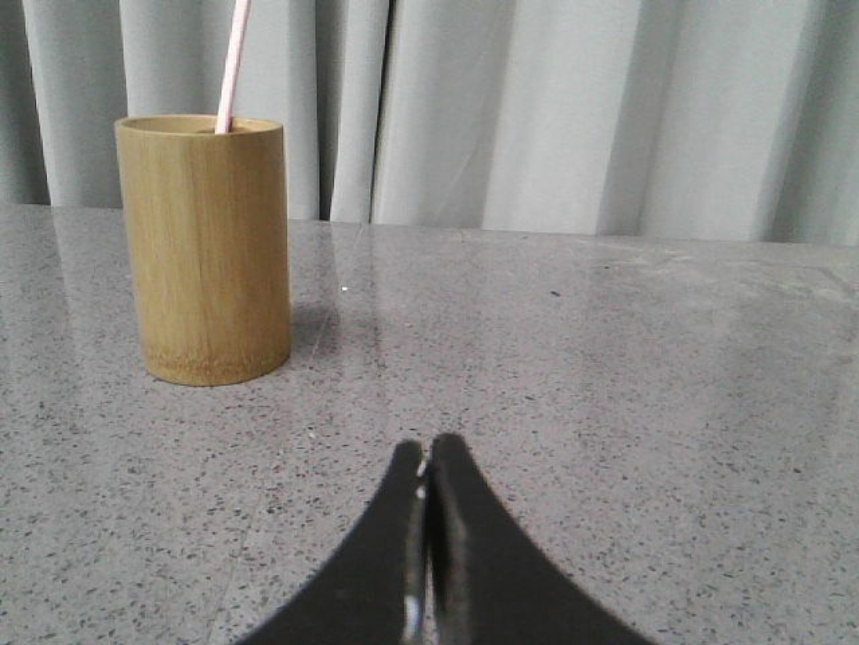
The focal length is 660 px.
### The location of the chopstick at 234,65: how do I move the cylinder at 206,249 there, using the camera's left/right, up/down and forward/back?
0.5 cm right, 9.9 cm up, 3.1 cm forward

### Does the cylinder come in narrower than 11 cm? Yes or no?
yes

